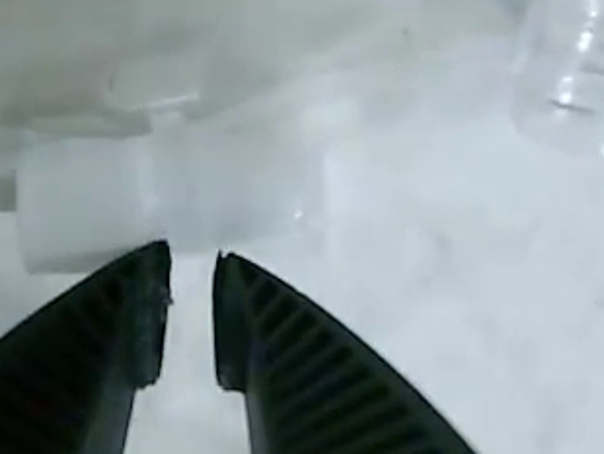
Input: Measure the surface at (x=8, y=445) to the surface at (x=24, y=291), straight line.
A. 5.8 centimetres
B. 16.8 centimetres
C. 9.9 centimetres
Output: A
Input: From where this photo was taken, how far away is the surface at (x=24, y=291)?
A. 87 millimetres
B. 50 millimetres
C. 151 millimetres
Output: C
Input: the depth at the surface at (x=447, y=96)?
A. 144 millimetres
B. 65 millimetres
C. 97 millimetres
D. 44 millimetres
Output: A
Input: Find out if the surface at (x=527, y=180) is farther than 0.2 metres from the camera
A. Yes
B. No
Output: B
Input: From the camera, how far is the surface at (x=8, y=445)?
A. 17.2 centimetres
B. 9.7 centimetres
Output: B
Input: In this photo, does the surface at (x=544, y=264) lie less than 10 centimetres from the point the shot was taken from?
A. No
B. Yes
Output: A
